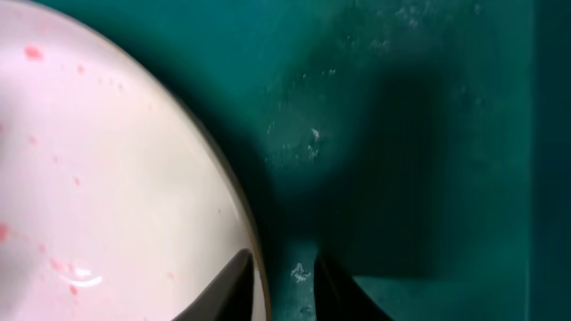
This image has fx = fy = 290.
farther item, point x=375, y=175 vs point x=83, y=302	Point x=83, y=302
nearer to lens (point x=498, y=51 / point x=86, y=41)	Point x=498, y=51
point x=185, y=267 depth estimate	4.2 in
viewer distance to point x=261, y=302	4.1 in
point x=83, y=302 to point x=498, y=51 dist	6.6 in
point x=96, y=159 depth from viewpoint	4.1 in
